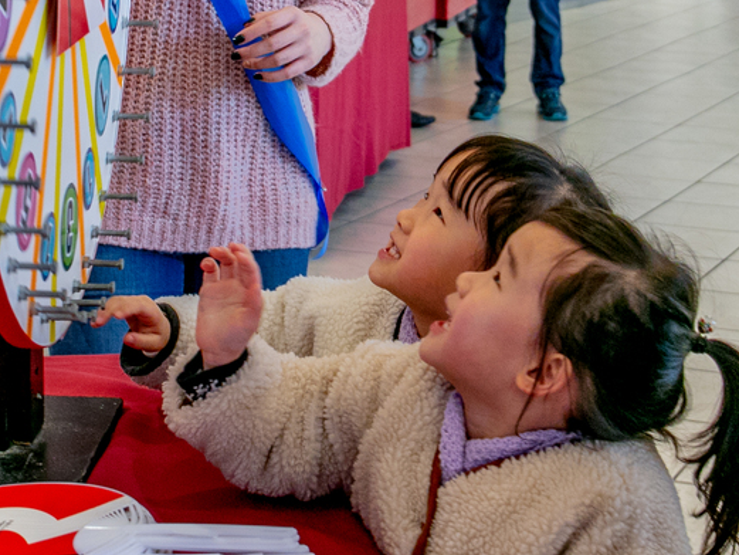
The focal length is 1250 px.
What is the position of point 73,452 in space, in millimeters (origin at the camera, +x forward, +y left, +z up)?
(1100, 265, -156)

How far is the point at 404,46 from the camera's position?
518 cm

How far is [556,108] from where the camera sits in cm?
600

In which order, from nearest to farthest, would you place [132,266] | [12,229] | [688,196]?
[12,229], [132,266], [688,196]

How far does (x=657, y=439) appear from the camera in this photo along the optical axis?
1.13m

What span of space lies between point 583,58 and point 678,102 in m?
1.29

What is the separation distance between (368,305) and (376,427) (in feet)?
0.86

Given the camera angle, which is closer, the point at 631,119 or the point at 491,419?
the point at 491,419

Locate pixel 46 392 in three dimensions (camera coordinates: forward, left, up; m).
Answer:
(1.26, 0.33, -0.12)

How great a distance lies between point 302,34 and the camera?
4.73 feet

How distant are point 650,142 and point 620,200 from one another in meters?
4.41

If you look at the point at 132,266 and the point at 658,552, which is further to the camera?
the point at 132,266

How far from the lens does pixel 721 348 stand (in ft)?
3.46

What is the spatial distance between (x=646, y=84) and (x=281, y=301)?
5.84 meters

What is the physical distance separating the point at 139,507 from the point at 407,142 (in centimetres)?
445

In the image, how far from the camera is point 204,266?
1.06 metres

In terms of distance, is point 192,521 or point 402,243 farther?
point 402,243

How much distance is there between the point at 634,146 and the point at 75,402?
4.65 meters

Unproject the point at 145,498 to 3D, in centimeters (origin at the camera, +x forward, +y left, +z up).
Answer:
(106, 19, -19)

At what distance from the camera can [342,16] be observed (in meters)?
1.54

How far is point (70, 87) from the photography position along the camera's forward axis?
37.9 inches

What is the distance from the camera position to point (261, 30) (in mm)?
1403

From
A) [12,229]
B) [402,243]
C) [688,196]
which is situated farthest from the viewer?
[688,196]
